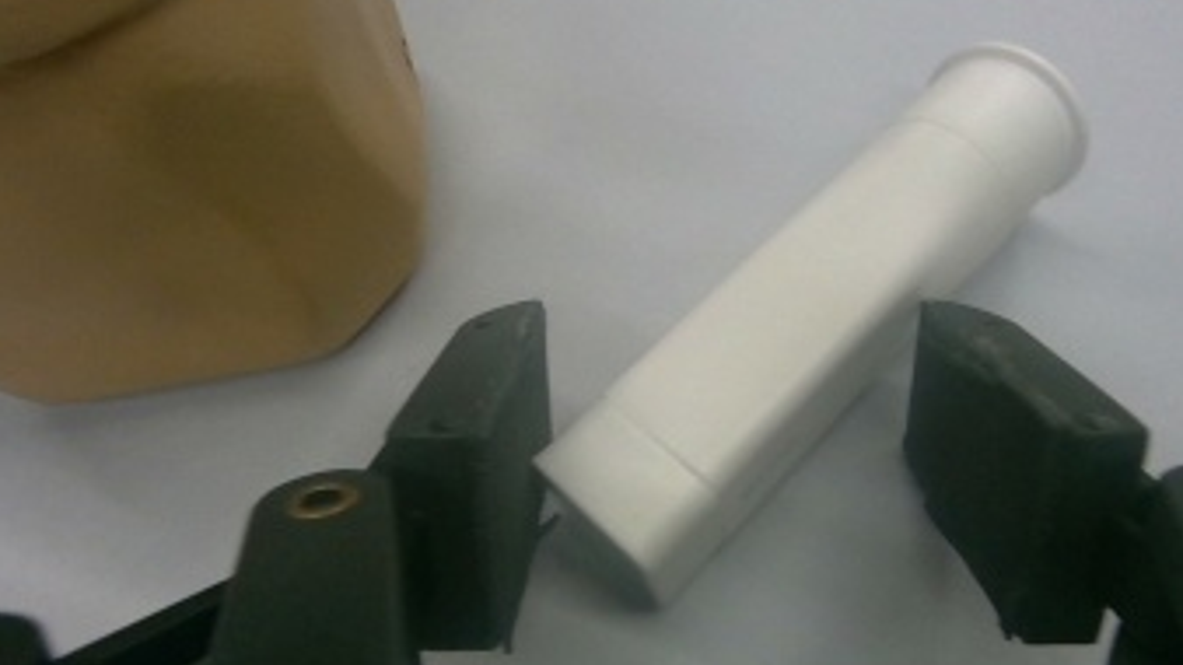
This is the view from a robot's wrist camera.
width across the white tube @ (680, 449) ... 21 mm.
